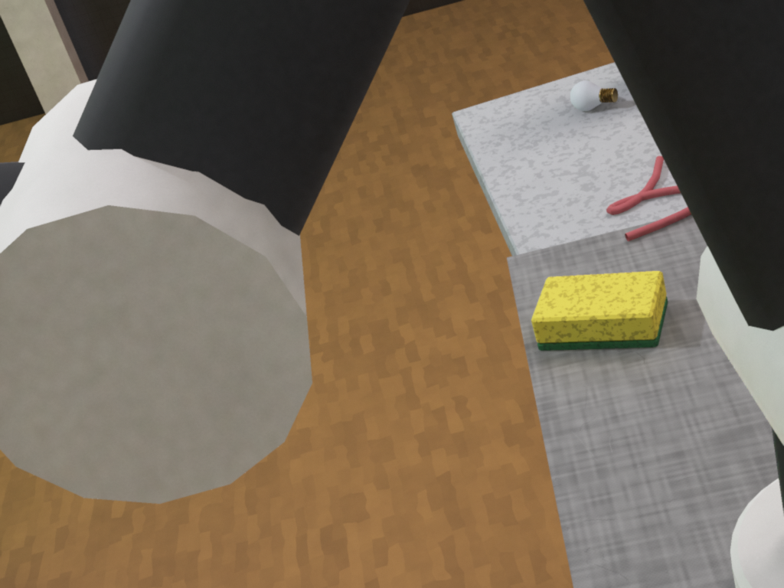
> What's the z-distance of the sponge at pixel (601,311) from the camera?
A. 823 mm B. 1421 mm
A
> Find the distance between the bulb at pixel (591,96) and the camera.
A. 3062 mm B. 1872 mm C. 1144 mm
C
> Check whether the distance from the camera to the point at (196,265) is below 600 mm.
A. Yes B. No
A
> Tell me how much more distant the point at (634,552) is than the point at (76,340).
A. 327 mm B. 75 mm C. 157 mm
A
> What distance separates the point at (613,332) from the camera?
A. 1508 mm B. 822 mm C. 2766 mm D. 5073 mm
B
